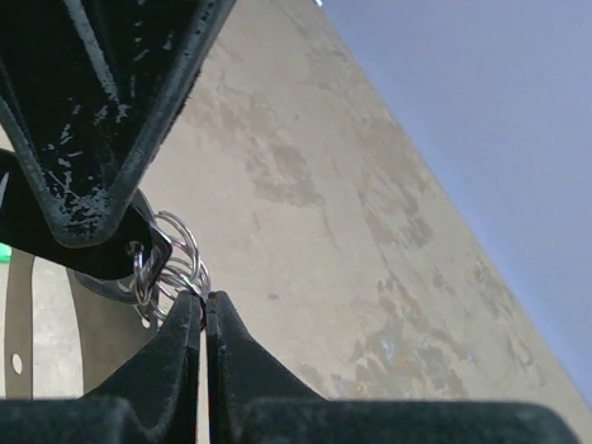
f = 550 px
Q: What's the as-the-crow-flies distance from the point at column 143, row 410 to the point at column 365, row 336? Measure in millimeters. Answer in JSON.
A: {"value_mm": 382}
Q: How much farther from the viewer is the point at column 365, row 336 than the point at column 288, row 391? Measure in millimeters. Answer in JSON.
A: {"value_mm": 356}
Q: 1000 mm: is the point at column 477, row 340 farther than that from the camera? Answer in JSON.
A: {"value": false}
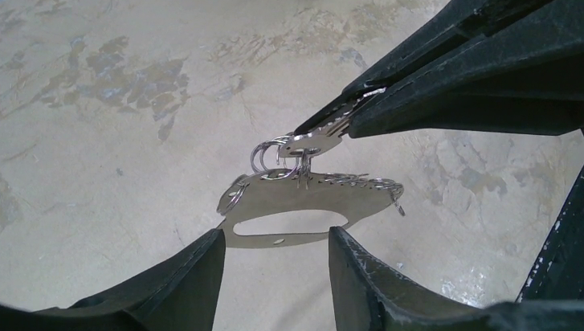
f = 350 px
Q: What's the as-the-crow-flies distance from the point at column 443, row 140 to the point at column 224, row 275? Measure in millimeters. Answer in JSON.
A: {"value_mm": 266}
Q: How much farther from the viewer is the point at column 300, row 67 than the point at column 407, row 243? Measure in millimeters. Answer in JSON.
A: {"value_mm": 98}
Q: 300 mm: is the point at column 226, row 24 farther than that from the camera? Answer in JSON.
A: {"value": true}
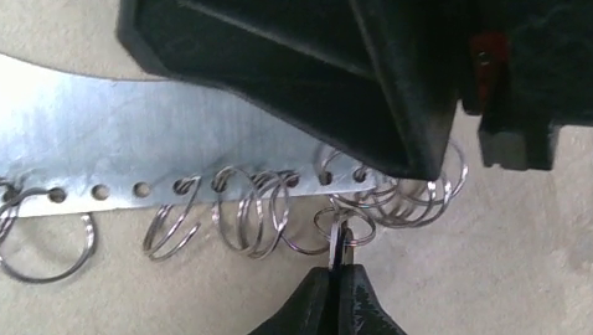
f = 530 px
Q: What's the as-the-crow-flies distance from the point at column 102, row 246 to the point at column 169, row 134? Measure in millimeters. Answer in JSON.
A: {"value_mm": 34}
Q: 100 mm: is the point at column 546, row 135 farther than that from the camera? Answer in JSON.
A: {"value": false}
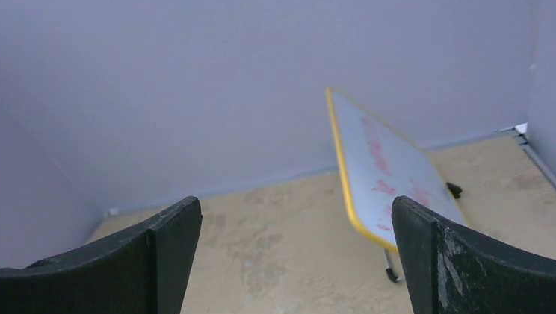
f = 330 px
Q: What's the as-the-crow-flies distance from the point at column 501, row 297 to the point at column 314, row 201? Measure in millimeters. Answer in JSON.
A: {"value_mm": 654}
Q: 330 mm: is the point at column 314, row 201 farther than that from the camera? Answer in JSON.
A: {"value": true}
